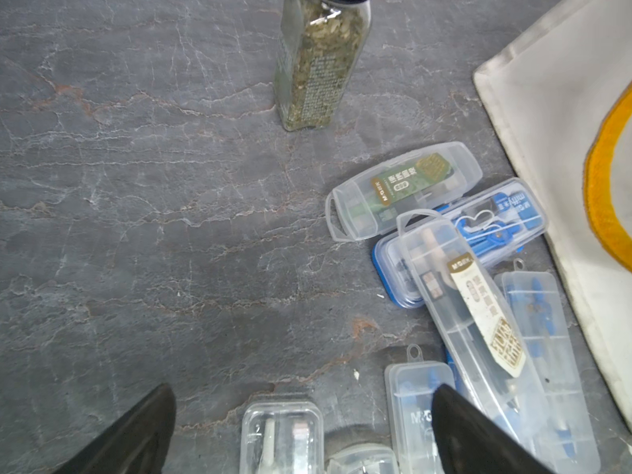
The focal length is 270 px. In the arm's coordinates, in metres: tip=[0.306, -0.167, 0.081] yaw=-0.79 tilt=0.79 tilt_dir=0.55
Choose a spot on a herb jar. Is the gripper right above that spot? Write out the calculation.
Herb jar: at (324, 28)
Spot straight below the gripper: (277, 364)
Gap right in the image: about 0.010 m
Gap up in the image: about 0.161 m
Image right, in the arm's axes = (cos(yaw), sin(yaw)) = (cos(-0.79), sin(-0.79)) = (0.704, -0.710)
Image up, in the arm's axes = (-sin(yaw), cos(yaw)) = (0.710, 0.704)
Move = gap right * image right + gap up * image up = 0.010 * (0.704, -0.710) + 0.161 * (0.710, 0.704) = (0.121, 0.106) m
Target = tip + move = (0.306, -0.167) + (0.121, 0.106) = (0.427, -0.061) m
Distance to move = sqrt(0.121^2 + 0.106^2) = 0.161 m
Lined up (within 0.02 m)? 0.161 >= 0.02, so no
